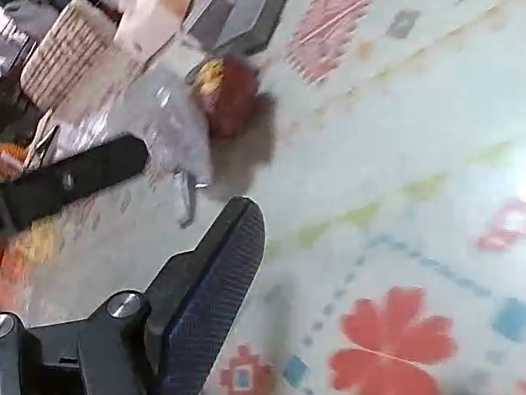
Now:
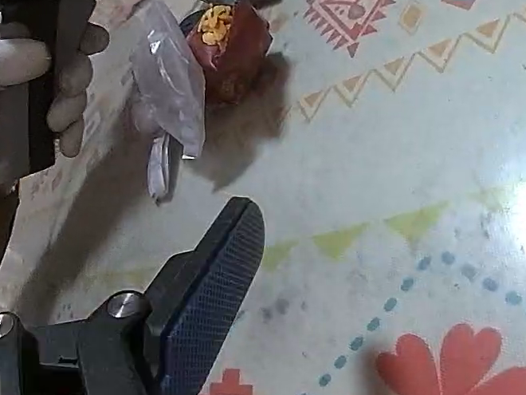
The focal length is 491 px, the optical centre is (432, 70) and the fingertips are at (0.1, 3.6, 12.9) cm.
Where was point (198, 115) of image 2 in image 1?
[205, 150]
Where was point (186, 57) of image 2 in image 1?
[191, 105]
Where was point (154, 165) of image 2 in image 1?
[177, 196]
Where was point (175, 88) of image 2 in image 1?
[184, 131]
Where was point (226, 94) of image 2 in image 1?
[226, 131]
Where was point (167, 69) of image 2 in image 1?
[176, 116]
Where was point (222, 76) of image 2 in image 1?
[221, 117]
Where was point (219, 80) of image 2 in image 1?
[219, 121]
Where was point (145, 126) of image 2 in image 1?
[166, 165]
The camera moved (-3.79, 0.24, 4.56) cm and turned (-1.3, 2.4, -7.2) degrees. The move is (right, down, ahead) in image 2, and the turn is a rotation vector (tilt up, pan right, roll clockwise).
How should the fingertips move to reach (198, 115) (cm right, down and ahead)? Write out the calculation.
In image 1: (205, 150)
Lens distortion: too large to triangulate
Depth ≈ 20.1 cm
Right of the camera ≈ -10.5 cm
Down from the camera ≈ 2.0 cm
From the fingertips = (right, down, depth) − fingertips = (-10.5, 2.0, 20.1) − (0.1, 3.6, 12.9) = (-10.6, -1.6, 7.2) cm
Would the fingertips close on that exact spot? no
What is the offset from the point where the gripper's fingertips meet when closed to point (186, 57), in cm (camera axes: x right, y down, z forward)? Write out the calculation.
In image 1: (191, 105)
Lens distortion: too large to triangulate
Depth ≈ 19.9 cm
Right of the camera ≈ -10.9 cm
Down from the camera ≈ -0.5 cm
From the fingertips = (right, down, depth) − fingertips = (-10.9, -0.5, 19.9) − (0.1, 3.6, 12.9) = (-11.0, -4.1, 7.0) cm
Would the fingertips close on that exact spot? no
